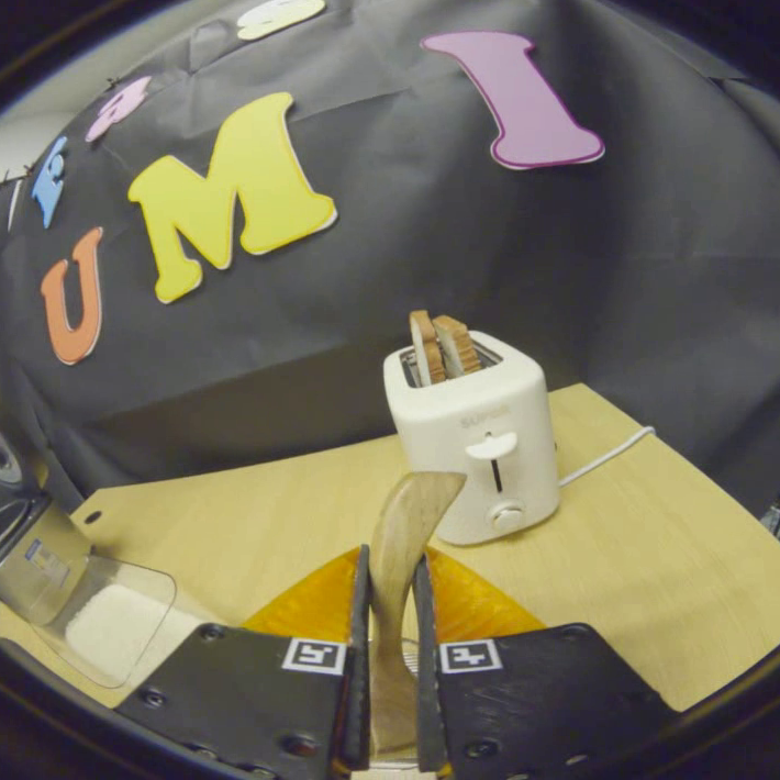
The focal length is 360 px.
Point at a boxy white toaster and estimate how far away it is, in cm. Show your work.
Pixel: (469, 419)
Edges: (405, 454), (549, 418)
Apparent span = sqrt((549 - 405)^2 + (454 - 418)^2) = 148 px
Actual span ≈ 11.2 cm
Distance = focal length * actual span / apparent span = 360 * 11.2 / 148 = 27.2 cm
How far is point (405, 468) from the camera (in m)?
0.461
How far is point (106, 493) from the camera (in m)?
0.704
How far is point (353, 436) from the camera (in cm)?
57.4
